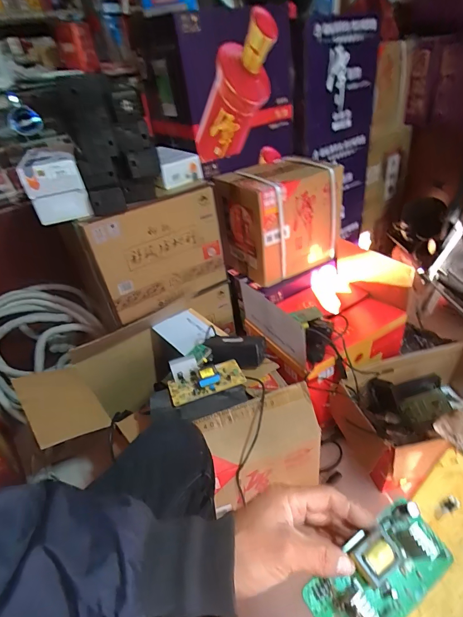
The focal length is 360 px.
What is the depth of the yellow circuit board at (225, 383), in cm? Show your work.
Opposite edges: (169, 395), (242, 371)
Real span ≈ 15.6 cm
Span in the image = √((242 - 169)² + (395 - 371)²) = 77 px
Distance from the camera = focal length · real span / span in the image = 360 · 15.6 / 77 = 72.9 cm
